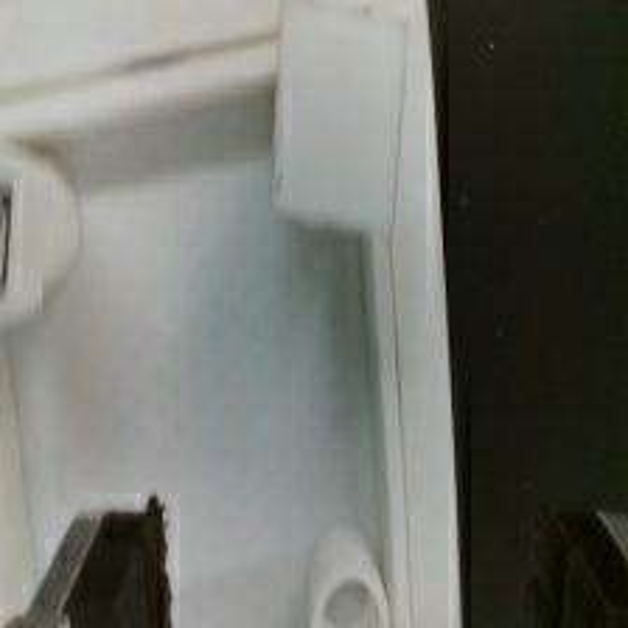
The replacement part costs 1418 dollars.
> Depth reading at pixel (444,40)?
7.8 in
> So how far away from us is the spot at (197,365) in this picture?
7.6 in
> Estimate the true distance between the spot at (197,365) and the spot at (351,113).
4.4 in
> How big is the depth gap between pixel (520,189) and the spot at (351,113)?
3.7 in
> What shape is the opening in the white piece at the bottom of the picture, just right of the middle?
Round, roughly oval
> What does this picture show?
It shows a blurry close-up of a white tray-like object with a few white pieces in it, next to a black surface, with dark gripper fingers at the lower corners.
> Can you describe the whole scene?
A white tray-like area with raised edges fills most of the left and middle, with a pale block at its upper right corner and other white pieces at the left edge and the bottom. A black surface runs down the right side. Dark gripper fingers show at the two lower corners, and the image is a bit blurry.
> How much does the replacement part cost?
The replacement part costs 1418 dollars.
